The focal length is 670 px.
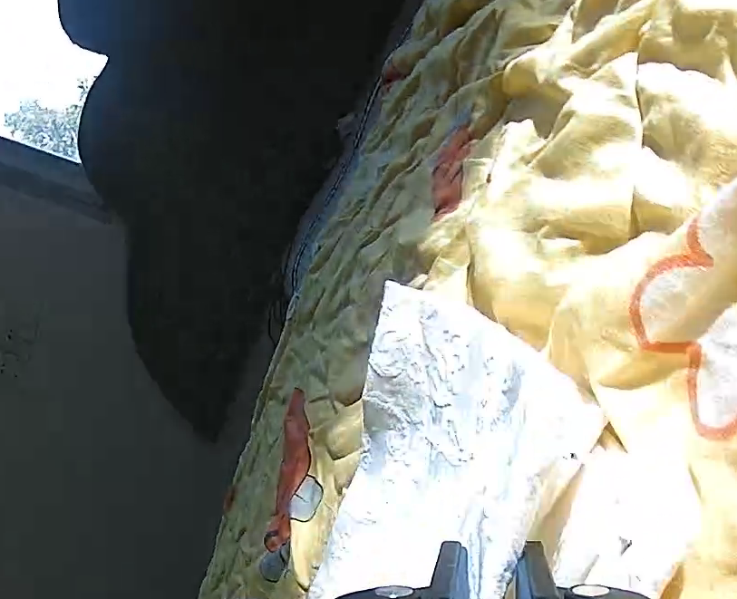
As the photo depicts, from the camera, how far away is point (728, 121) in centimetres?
16.6

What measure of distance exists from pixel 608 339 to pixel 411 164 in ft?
1.136

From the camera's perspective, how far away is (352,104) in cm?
147.9

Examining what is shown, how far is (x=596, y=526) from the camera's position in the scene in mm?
135

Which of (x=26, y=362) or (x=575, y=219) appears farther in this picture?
(x=26, y=362)

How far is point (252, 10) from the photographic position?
55.56 inches

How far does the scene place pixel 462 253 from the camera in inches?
12.61

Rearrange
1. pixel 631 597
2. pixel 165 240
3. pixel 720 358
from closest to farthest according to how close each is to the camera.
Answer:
pixel 631 597, pixel 720 358, pixel 165 240

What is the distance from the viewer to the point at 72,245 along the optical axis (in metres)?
1.476

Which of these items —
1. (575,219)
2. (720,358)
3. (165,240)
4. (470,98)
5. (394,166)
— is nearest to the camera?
(720,358)

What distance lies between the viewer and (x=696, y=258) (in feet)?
0.508

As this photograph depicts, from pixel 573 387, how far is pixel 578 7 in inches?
8.48

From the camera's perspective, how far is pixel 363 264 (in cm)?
50.9

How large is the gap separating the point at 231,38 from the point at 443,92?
1.091 metres

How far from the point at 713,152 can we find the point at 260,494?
21.06 inches

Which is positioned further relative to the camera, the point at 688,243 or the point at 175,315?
the point at 175,315

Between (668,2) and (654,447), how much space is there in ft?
0.537

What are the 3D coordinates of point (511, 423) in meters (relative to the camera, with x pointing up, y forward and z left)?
(-0.032, 0.169, -0.037)

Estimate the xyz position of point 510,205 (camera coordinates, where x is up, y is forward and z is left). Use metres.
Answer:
(0.041, 0.281, -0.059)

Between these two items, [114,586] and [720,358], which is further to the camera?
[114,586]

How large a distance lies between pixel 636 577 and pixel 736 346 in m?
0.060

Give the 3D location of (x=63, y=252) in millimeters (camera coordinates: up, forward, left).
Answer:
(128, 1473, 718)

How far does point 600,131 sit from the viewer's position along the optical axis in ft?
0.779
